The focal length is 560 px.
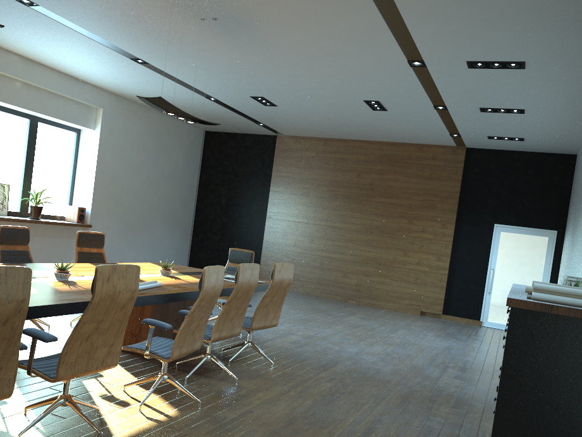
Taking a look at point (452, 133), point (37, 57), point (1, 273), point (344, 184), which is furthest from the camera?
point (344, 184)

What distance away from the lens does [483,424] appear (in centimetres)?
483

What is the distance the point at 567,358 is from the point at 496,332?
798 centimetres

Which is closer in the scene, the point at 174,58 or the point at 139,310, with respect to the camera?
the point at 139,310

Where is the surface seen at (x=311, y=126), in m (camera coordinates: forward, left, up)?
(12.03, -0.44, 1.95)

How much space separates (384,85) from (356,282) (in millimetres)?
5595

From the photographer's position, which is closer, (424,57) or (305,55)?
(424,57)

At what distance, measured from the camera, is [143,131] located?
1240 cm

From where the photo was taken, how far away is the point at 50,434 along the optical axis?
346 centimetres

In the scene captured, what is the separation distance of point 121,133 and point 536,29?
28.1ft

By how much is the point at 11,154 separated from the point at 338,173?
267 inches

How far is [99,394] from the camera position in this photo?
432cm

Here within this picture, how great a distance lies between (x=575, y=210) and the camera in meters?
9.43

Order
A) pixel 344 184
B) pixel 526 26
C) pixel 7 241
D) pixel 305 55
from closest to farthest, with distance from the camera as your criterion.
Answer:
1. pixel 526 26
2. pixel 7 241
3. pixel 305 55
4. pixel 344 184

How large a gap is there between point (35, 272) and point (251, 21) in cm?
354

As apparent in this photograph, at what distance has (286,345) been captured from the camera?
23.3 feet

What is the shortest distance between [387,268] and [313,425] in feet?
27.7

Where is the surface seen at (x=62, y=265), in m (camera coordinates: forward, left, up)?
(4.85, 1.99, -0.41)

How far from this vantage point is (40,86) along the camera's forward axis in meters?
9.78

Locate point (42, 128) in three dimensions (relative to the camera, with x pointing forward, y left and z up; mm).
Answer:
(10519, 4622, 1659)

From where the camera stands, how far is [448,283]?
12.0m

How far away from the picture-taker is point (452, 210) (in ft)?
39.3
